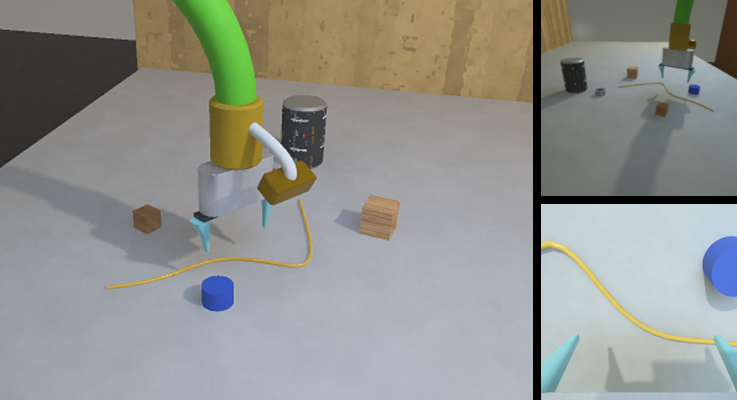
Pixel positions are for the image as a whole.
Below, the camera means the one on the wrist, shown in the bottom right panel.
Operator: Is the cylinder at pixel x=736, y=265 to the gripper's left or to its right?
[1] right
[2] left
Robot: 1
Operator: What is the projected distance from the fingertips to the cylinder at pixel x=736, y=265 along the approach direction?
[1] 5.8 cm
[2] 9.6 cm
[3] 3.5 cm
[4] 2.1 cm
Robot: 4
